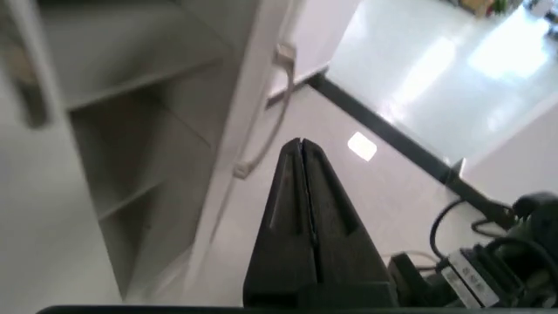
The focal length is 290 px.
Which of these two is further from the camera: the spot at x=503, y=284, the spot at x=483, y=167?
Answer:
the spot at x=483, y=167
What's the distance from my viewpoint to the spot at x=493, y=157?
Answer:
approximately 1.111 m
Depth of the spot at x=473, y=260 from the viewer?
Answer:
approximately 0.215 m
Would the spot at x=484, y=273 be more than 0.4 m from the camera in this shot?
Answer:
no
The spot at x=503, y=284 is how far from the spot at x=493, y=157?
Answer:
approximately 1.148 m
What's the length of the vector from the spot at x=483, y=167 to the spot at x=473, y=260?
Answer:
approximately 1.162 m
